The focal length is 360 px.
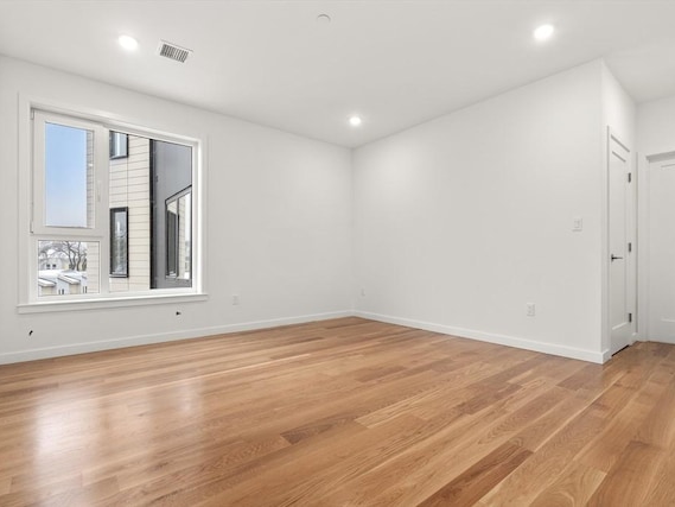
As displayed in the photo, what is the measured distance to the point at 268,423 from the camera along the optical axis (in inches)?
79.7

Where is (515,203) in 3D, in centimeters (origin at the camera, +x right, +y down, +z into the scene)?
(186, -52, 376)

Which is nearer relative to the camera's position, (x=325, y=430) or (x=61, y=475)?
(x=61, y=475)

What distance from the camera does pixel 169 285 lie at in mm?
4965

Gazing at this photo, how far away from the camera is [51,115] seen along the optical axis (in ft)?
11.4

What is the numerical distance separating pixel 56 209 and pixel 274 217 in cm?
236

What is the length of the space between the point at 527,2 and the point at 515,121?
55.0 inches

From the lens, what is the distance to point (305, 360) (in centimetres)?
329

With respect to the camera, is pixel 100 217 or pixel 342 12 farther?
pixel 100 217

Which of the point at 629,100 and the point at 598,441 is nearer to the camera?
the point at 598,441

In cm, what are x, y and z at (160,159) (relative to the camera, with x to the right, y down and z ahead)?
(-258, -137, 525)

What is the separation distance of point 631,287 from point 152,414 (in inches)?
185

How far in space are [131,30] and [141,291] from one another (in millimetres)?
2590

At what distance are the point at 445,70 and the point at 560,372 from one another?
285 centimetres

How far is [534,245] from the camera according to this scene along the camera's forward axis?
3.60 m

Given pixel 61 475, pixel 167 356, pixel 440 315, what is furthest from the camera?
pixel 440 315

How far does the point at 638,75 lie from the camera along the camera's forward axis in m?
3.44

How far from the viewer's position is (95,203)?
12.1 feet

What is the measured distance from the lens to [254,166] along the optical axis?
15.6 feet

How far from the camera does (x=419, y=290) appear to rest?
4.75 metres

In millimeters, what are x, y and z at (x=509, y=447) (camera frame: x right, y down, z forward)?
(843, 948, 1766)

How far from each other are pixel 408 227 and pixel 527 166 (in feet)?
5.45

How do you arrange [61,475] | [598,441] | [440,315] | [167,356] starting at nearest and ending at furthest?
[61,475] < [598,441] < [167,356] < [440,315]
